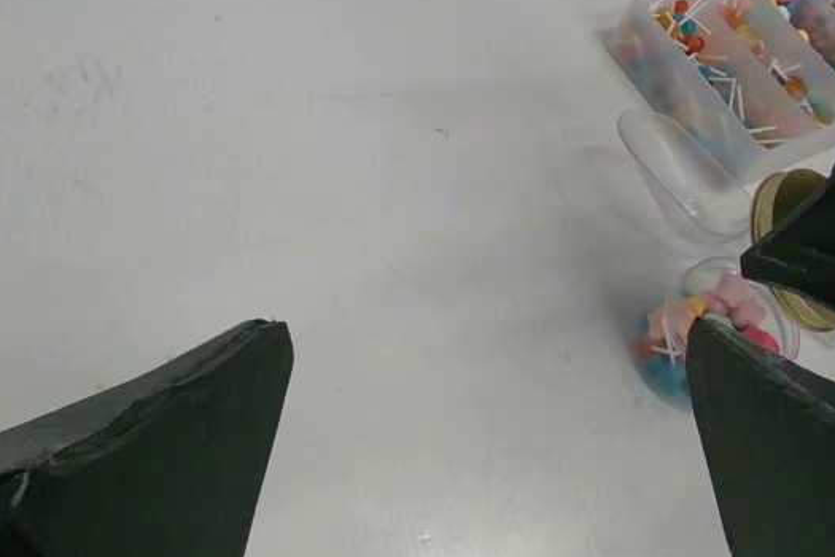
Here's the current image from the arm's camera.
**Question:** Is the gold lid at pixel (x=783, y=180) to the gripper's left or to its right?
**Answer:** Right.

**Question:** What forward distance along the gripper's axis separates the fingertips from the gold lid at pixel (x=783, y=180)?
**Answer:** 16 cm.

